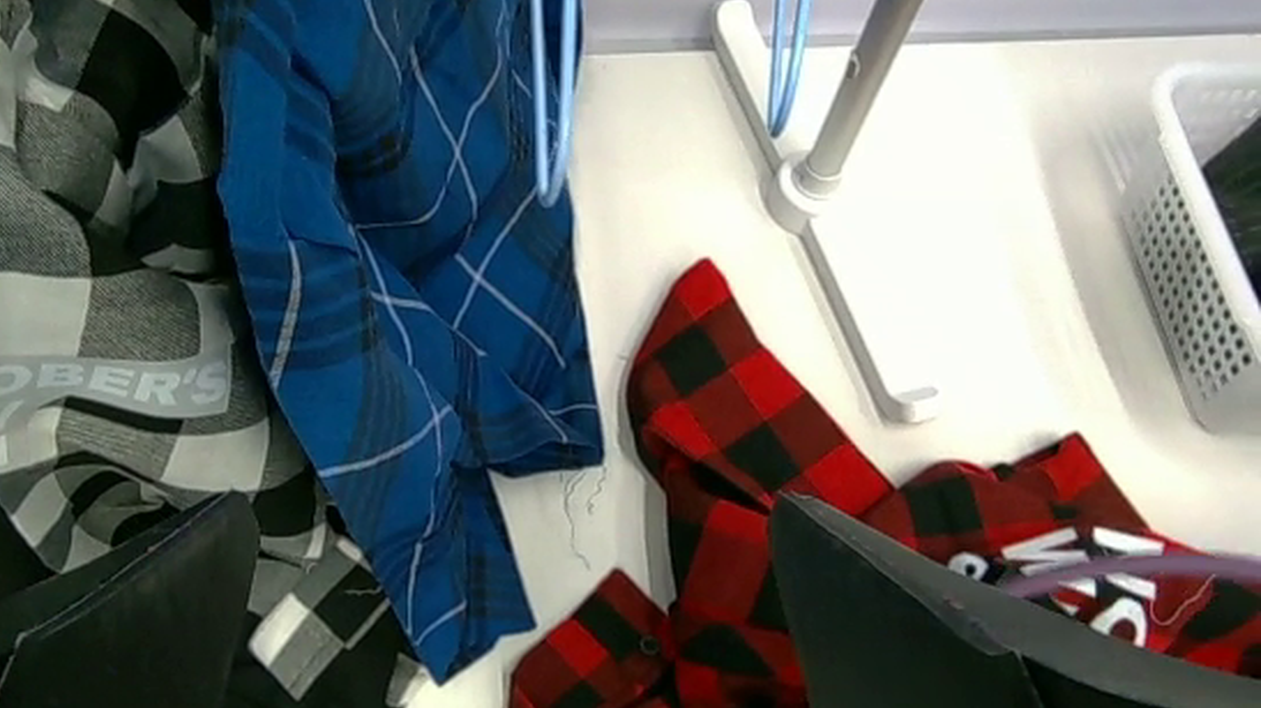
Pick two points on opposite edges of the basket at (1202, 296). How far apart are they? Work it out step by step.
Actual span ≈ 22.9 cm
Edges: (1191, 68), (1191, 413)
Apparent span = 413 − 68 = 345 px
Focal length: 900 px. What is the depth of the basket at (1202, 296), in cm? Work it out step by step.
Depth = focal length × actual span ÷ apparent span = 900 × 22.9 ÷ 345 = 59.7 cm
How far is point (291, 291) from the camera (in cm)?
24.9
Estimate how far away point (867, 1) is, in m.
0.728
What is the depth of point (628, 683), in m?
0.500
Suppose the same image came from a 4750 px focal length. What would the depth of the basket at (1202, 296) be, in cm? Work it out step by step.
Depth = focal length × actual span ÷ apparent span = 4750 × 22.9 ÷ 345 = 315.3 cm
